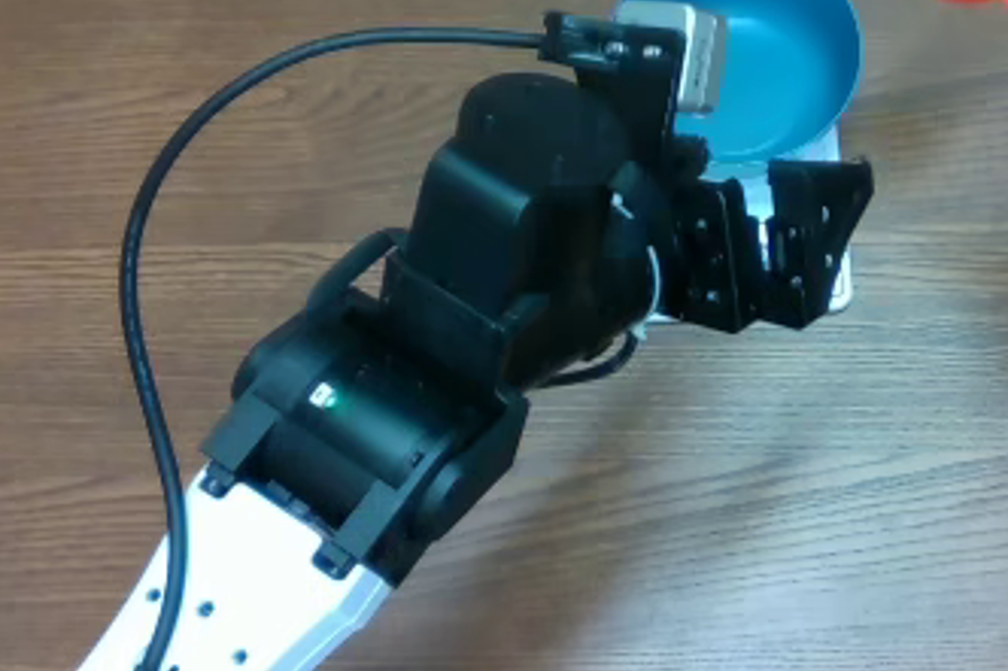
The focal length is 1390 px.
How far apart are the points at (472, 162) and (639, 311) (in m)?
0.131
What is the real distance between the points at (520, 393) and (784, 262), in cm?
13.2
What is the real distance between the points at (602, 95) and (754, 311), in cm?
12.6
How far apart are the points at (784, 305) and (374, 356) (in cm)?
17.8
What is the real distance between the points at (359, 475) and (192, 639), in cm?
6.8
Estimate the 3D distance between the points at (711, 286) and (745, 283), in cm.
1.5
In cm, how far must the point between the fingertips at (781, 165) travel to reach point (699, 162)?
4.8
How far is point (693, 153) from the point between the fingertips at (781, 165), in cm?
4.8
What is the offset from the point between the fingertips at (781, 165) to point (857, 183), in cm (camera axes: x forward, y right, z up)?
-4.9, 2.9, -1.1
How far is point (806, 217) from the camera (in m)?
0.546
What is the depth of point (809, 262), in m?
0.546
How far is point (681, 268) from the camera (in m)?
0.554
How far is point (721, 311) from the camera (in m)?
0.559
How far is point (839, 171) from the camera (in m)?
0.572
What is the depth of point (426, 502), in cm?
44.9
